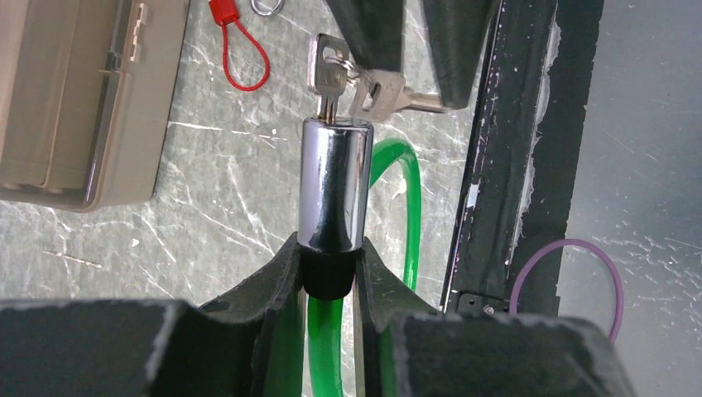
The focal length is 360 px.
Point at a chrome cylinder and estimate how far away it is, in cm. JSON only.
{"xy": [337, 144], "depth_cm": 10.0}
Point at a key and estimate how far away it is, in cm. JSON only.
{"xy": [325, 72], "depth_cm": 10.3}
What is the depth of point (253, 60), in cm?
49.4
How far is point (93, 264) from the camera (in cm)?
52.1
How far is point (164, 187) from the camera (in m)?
0.508
